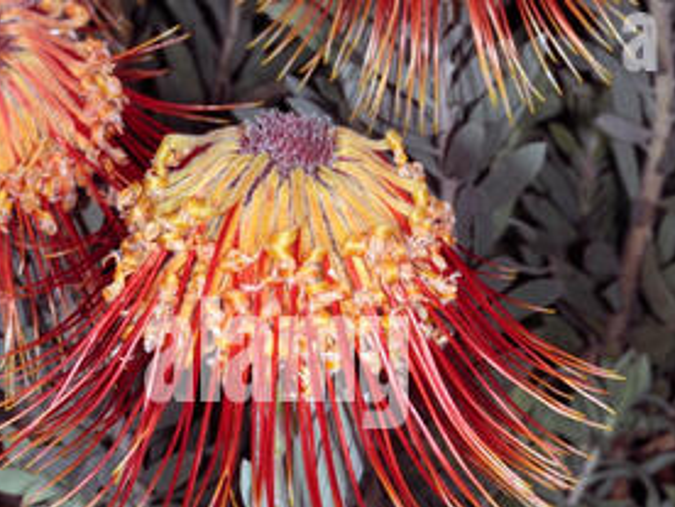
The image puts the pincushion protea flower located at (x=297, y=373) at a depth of 28.7 cm.
